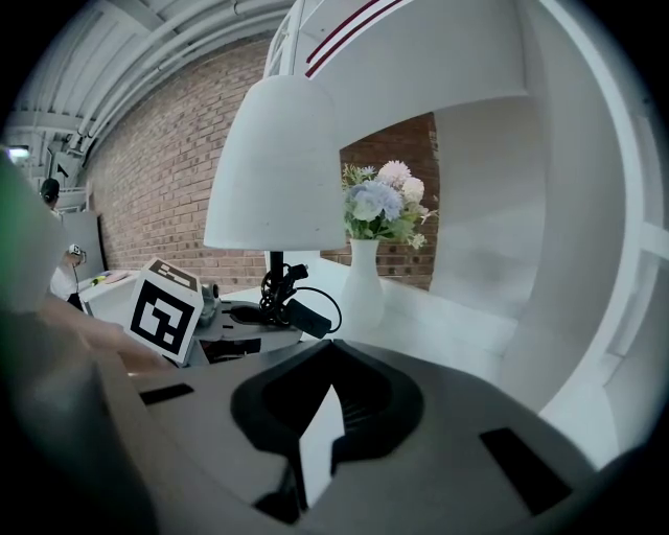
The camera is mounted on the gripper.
the spot at (224, 185) range from camera (mm):
102
camera-to-spot at (245, 265) distance (mm):
826
estimated depth of the spot at (385, 275) (mm):
835
